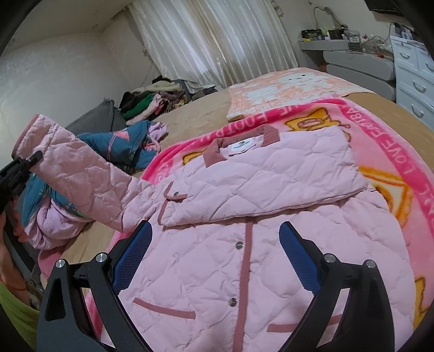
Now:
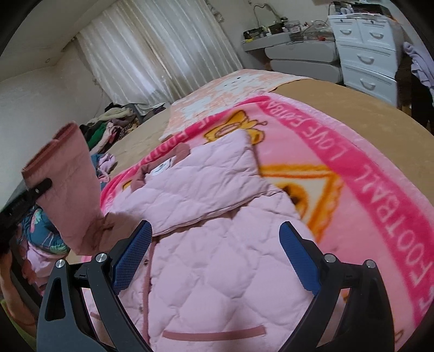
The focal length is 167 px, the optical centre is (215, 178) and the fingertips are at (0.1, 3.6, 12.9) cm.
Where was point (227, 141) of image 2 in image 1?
[330, 134]
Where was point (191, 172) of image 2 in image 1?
[297, 155]
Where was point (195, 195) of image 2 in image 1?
[307, 178]
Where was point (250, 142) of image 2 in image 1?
[347, 140]
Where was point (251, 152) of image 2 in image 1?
[351, 150]
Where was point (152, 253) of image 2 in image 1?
[250, 235]
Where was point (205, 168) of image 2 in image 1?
[313, 155]
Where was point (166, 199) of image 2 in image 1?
[269, 177]
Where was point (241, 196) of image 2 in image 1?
[353, 187]
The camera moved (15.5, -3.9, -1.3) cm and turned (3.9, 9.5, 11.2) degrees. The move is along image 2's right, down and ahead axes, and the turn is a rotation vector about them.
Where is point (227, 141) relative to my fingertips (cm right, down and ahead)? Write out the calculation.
Match in image 1: (330, 134)
Lens distortion: too large to triangulate
Depth by eye ≈ 36.2 cm
Right of the camera = (x − centre x) × depth / focal length = (227 − 215) × 36.2 / 167 = 2.6 cm
Down from the camera = (y − centre y) × depth / focal length = (141 − 178) × 36.2 / 167 = -8.0 cm
Offset = (right, down, depth) − fingertips = (2.6, -8.0, 36.2) − (0.1, 3.6, 12.9) = (2.5, -11.6, 23.3) cm
Between the fingers? no
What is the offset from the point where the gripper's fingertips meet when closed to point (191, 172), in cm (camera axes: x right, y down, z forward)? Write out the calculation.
Match in image 1: (297, 155)
Lens distortion: too large to triangulate
Depth by eye ≈ 35.0 cm
Right of the camera = (x − centre x) × depth / focal length = (191 − 215) × 35.0 / 167 = -5.0 cm
Down from the camera = (y − centre y) × depth / focal length = (172 − 178) × 35.0 / 167 = -1.3 cm
Offset = (right, down, depth) − fingertips = (-5.0, -1.3, 35.0) − (0.1, 3.6, 12.9) = (-5.1, -4.9, 22.1) cm
Between the fingers? no
